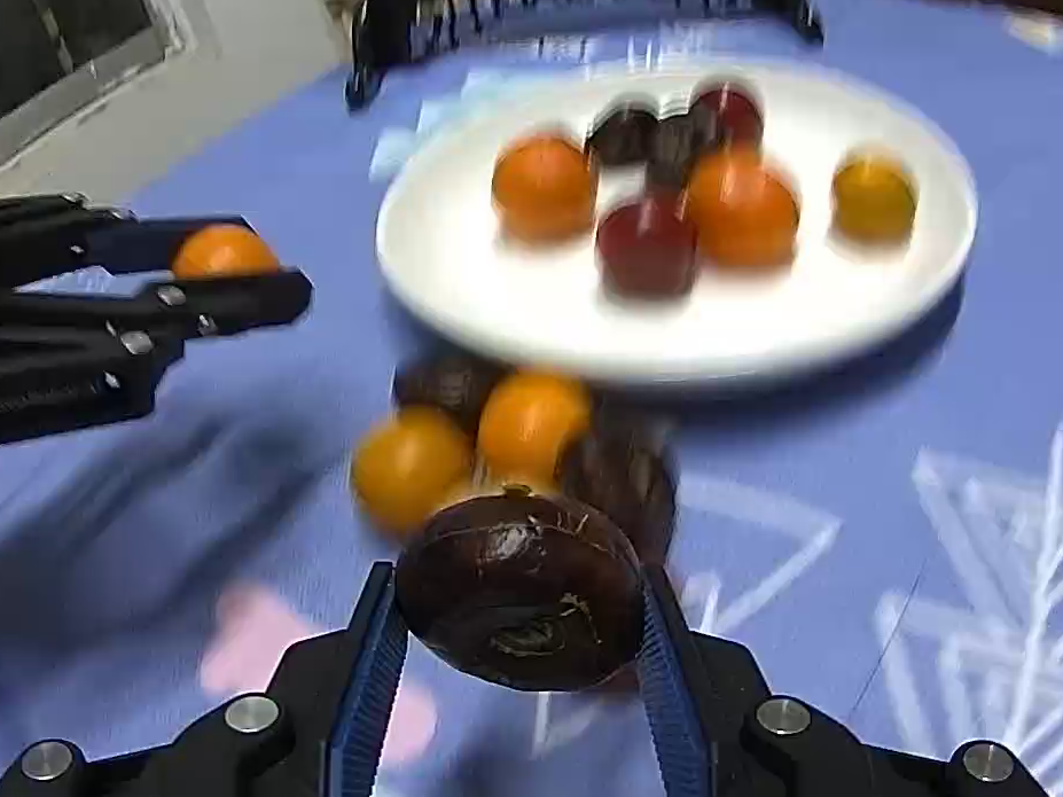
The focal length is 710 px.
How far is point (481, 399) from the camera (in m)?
0.22
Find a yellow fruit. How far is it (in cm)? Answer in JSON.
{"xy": [411, 458], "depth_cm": 20.0}
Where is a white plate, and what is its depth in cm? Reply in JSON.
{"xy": [518, 303], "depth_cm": 28.2}
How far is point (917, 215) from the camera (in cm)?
25.9
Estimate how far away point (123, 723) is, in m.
0.18
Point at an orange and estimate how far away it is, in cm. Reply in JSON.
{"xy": [219, 245], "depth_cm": 19.8}
